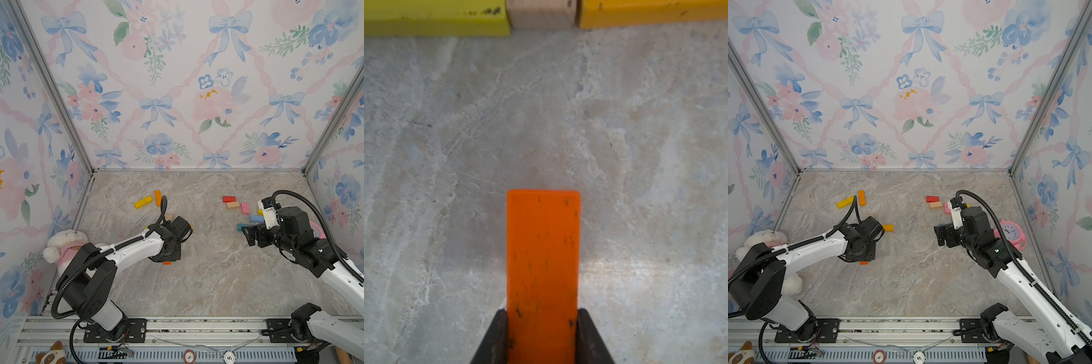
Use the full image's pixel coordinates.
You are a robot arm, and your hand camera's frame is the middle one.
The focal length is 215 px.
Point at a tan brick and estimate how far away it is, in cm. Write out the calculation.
Location: (541, 13)
Edges: (508, 14), (576, 14)
Size in the image = 576 - 508 = 68 px
Real size ~ 2.9 cm
Distance from the camera = focal length * real size / size in the image = 215 * 2.9 / 68 = 9.2 cm
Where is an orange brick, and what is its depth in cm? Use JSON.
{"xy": [543, 253], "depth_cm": 8.3}
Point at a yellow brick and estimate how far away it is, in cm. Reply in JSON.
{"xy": [406, 16], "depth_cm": 9.2}
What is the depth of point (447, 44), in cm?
10.6
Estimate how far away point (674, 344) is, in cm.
13.3
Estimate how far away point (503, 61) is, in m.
0.106
